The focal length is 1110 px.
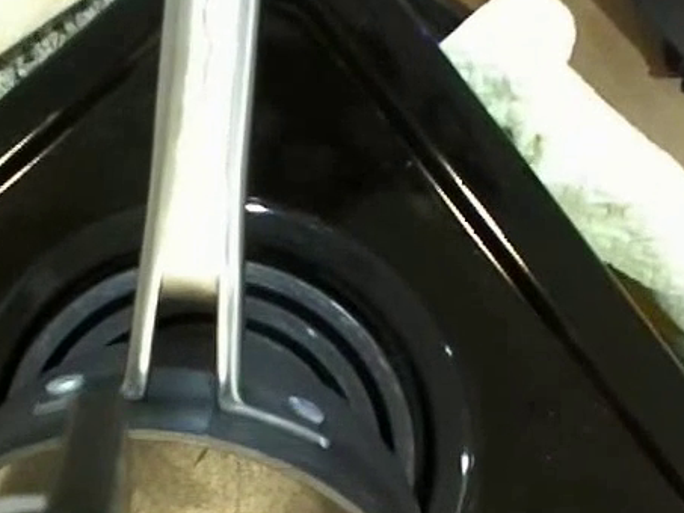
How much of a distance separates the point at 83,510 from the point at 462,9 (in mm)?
361

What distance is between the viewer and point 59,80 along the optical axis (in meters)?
0.369

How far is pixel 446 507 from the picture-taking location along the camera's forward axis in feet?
1.330

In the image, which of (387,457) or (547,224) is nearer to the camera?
(387,457)

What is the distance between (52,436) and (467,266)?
0.574ft

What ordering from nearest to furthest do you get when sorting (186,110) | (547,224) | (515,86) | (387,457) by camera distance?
(186,110) → (387,457) → (547,224) → (515,86)

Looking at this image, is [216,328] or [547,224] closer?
[216,328]

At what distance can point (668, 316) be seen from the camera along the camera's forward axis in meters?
0.489

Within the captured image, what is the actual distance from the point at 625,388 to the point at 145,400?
19.2cm

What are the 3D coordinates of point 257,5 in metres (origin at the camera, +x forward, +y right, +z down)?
(0.270, -0.021, -0.060)

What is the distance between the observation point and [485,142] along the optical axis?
38.2cm

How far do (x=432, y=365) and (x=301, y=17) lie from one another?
0.423 feet

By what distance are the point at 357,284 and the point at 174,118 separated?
0.444 ft

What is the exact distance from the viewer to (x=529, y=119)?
449 mm

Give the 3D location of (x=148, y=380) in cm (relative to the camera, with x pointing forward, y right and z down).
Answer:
(28.8, -5.1, 3.3)

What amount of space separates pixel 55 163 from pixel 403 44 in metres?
0.125

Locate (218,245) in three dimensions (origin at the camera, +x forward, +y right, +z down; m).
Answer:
(0.276, -0.031, -0.003)

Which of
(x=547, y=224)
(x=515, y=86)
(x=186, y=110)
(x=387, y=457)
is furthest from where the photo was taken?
(x=515, y=86)

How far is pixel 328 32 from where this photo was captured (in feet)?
1.226

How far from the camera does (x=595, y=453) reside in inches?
16.08

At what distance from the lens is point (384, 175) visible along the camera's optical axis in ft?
1.267

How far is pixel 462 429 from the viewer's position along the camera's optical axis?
15.79 inches

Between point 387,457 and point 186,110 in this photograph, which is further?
point 387,457
